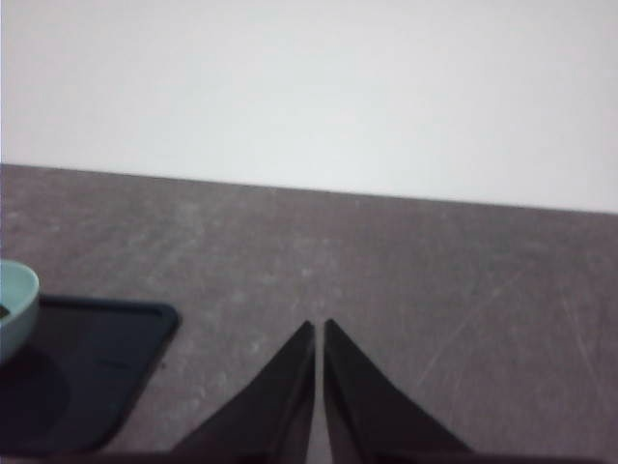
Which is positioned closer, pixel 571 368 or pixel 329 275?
pixel 571 368

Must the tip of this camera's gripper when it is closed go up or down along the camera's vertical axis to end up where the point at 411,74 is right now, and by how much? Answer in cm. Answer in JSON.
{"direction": "up", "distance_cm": 26.4}

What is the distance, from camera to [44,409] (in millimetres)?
304

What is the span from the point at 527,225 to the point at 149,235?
0.540 metres

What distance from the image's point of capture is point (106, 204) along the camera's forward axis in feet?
2.072

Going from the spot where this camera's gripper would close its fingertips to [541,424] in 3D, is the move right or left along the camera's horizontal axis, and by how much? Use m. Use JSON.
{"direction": "right", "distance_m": 0.165}

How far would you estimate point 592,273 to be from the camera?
1.763 feet

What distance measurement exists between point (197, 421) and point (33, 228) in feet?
1.277

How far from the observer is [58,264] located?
0.479 metres

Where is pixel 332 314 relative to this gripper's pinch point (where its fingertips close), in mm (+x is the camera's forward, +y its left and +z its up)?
(304, -15, -53)

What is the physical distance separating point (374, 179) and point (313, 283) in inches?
12.01

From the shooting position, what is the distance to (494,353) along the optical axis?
39.1 cm

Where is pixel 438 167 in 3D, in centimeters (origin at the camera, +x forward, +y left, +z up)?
(70.9, -19.9, 10.3)

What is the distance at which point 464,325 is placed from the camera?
0.426 meters

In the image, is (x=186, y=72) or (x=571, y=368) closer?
(x=571, y=368)

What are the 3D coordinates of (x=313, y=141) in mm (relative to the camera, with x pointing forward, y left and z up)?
(707, 5, 145)

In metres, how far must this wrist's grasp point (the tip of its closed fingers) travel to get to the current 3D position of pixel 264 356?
0.261

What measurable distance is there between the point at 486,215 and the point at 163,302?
1.634 ft

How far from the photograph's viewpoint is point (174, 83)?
68.7cm

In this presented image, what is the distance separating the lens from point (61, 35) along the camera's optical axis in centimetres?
67.1

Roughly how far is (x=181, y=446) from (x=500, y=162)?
720 millimetres

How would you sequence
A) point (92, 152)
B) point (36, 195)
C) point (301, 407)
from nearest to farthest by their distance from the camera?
point (301, 407) < point (36, 195) < point (92, 152)

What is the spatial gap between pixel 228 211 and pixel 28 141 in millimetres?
397

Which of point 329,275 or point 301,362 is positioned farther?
point 329,275

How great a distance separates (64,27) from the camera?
666 millimetres

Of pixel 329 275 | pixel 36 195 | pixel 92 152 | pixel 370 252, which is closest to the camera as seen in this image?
pixel 329 275

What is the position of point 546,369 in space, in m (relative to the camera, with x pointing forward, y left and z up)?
(0.377, -0.198, -0.120)
